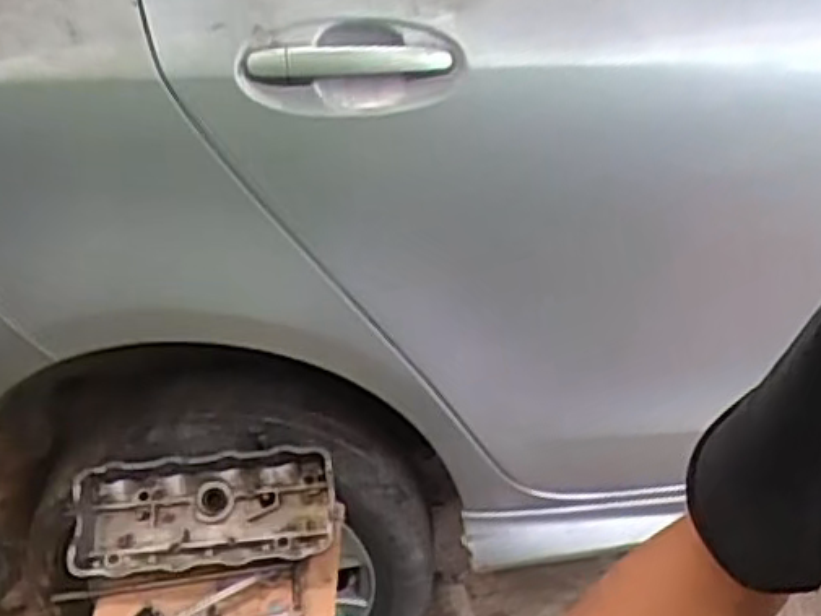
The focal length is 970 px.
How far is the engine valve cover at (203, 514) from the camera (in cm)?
124.8
